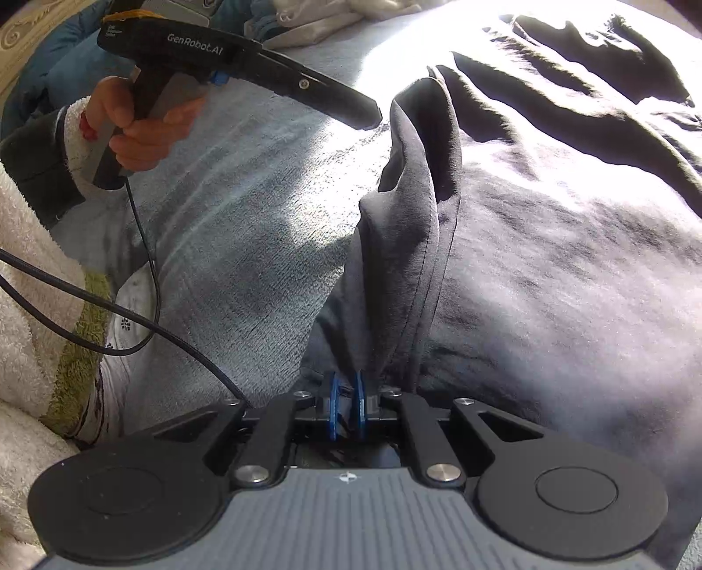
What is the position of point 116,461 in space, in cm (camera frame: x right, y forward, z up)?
(-4.8, 4.8, -3.3)

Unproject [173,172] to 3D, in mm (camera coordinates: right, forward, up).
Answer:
(-214, 339, 157)

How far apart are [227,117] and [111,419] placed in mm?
393

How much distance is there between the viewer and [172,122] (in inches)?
6.59

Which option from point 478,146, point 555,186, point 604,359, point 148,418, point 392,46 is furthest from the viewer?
point 392,46

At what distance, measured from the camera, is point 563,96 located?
0.574 ft

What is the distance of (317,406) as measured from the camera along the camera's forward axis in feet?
0.320

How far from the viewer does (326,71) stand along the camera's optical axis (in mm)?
333

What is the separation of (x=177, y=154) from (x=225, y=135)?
8.7 cm

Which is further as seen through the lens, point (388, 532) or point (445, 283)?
point (445, 283)

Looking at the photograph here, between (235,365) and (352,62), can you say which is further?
(352,62)

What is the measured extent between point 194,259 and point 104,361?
0.575 ft

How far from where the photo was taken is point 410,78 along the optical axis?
0.270m

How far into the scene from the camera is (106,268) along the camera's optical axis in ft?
1.078

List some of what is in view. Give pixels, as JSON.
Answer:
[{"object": "black cable", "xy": [157, 292]}]

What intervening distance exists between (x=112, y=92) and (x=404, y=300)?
0.231 m

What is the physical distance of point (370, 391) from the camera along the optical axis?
4.20 inches

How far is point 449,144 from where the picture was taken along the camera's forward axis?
0.180 metres
